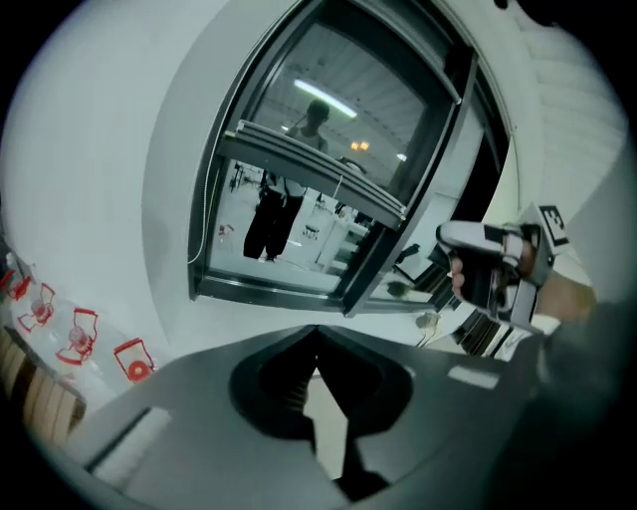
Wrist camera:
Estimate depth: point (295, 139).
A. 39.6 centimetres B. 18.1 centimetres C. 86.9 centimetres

A

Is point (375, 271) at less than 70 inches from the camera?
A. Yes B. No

A

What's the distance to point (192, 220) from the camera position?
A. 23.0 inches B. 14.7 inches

B

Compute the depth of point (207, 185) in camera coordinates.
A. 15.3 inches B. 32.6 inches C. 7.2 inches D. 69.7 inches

A

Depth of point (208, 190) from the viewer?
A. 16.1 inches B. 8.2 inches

A

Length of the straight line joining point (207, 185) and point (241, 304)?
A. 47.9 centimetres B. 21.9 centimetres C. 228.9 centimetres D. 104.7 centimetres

A

